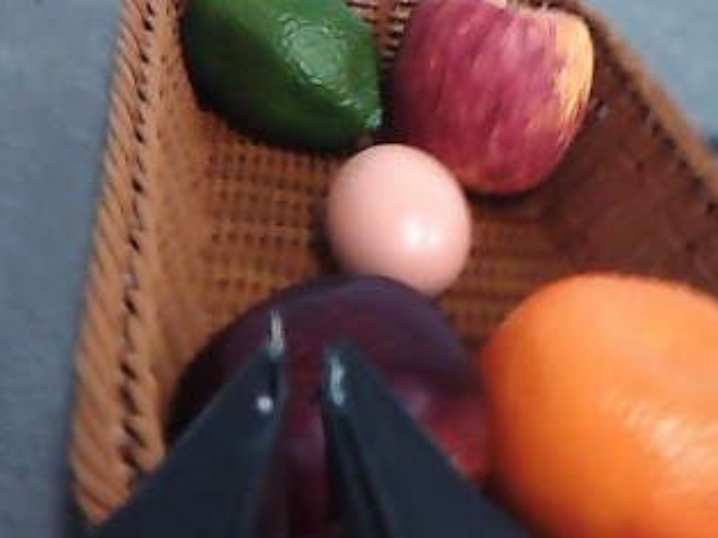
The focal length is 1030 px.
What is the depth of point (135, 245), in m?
0.230
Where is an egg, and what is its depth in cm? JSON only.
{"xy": [402, 219], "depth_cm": 29.7}
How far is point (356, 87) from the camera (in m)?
0.357
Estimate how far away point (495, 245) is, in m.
0.362
